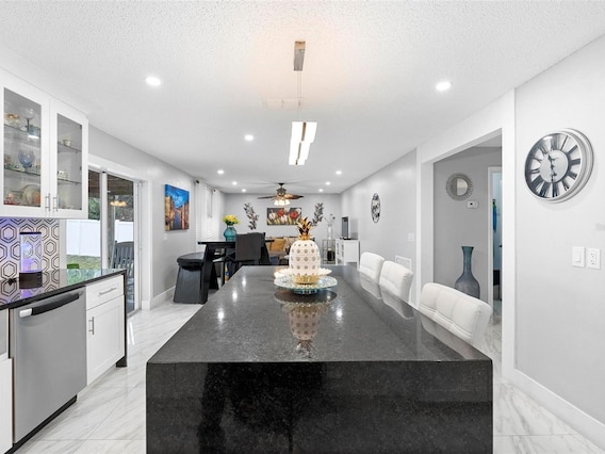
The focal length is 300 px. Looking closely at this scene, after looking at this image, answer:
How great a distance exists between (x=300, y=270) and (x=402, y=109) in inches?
80.7

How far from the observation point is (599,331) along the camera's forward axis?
70.5 inches

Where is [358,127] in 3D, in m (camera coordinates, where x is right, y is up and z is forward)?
(0.63, 1.13, 3.36)

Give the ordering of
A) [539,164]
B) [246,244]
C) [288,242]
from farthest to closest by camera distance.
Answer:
1. [288,242]
2. [246,244]
3. [539,164]

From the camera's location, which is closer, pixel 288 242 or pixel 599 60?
pixel 599 60

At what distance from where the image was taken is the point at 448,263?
432 centimetres

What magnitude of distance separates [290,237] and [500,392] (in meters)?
8.12

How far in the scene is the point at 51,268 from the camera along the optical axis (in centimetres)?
261

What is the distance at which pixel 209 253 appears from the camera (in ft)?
15.9

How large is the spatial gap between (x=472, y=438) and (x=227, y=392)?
0.68 metres

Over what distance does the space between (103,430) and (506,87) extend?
3.80m

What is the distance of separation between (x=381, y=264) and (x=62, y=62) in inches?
106

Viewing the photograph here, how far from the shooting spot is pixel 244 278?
2159 millimetres

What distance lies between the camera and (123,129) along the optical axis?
10.8 ft

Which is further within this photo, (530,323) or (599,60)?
(530,323)

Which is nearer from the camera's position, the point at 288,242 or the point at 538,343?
the point at 538,343

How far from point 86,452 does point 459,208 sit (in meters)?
4.63

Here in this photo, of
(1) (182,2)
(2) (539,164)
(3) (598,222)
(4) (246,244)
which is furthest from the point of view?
(4) (246,244)

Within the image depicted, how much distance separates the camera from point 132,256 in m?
4.36

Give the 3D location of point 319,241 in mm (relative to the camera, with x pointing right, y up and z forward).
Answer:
(554, -497, 10283)

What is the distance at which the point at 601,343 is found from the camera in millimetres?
1780

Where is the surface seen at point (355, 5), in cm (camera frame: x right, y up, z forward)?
(26, 110, 149)

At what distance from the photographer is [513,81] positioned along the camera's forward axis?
2320 millimetres
